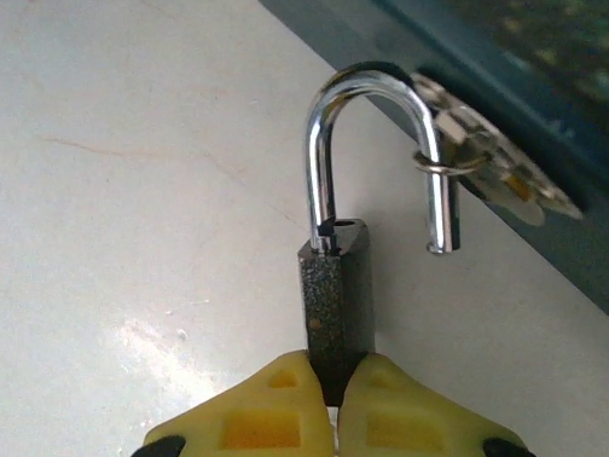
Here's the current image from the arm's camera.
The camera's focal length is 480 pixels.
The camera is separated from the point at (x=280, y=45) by 12.5 cm.
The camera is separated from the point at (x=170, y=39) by 13.4 cm.
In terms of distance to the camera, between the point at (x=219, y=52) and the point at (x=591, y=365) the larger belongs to the point at (x=219, y=52).
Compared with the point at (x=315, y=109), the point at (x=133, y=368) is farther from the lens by 5.3 cm.
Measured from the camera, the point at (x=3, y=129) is 14.8 cm away.
